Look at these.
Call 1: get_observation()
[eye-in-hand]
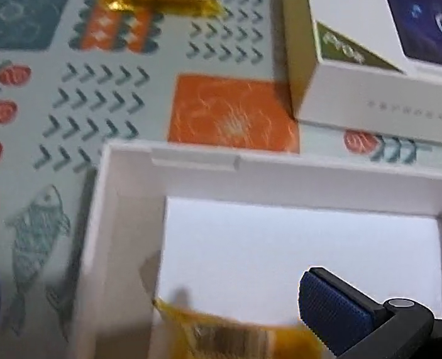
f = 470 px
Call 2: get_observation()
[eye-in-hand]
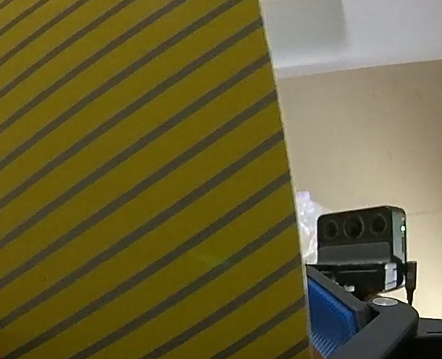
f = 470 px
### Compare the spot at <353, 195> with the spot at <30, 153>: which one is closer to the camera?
the spot at <30, 153>

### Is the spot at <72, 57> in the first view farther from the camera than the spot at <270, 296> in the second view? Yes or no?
yes

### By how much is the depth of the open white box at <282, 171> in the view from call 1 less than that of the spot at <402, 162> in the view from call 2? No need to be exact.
1.22 meters

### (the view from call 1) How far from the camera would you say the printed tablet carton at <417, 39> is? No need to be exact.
0.33 meters

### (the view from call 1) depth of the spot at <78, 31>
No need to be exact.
0.39 meters

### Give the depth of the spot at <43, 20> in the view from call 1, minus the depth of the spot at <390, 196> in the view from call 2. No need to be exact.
-1.09 meters

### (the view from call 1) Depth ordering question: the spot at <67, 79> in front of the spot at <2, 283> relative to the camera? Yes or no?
no

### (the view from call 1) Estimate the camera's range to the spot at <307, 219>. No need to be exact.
0.32 meters

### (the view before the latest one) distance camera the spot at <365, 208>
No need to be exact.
0.32 meters

